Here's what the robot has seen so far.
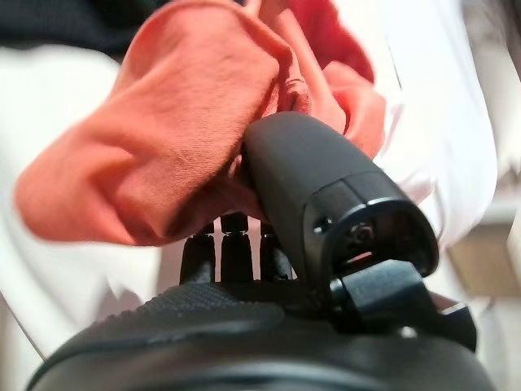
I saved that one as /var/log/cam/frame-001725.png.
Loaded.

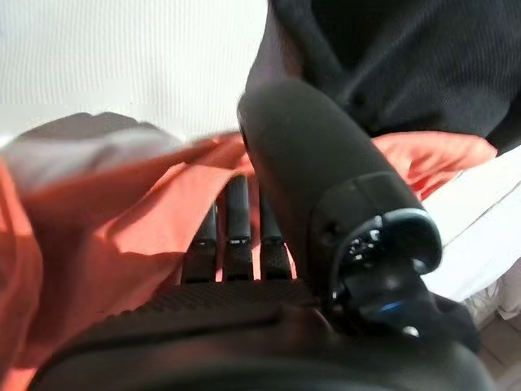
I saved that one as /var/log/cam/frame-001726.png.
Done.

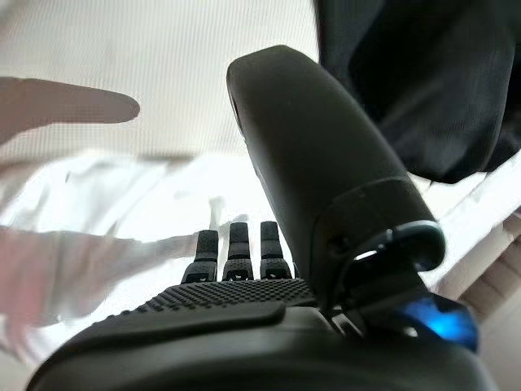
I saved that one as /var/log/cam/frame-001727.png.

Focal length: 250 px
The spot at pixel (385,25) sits 8.3in from the camera.
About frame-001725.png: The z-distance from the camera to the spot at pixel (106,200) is 3.8in.
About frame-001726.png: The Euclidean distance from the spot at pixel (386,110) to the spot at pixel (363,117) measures 0.8in.
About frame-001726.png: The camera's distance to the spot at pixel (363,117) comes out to 7.1in.
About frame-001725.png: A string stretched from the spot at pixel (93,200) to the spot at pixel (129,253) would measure 8.4in.
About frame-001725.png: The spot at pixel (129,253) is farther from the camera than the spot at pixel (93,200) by 7.3in.
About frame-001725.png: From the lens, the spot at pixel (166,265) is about 11.3in away.
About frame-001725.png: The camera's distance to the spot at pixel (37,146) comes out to 10.7in.
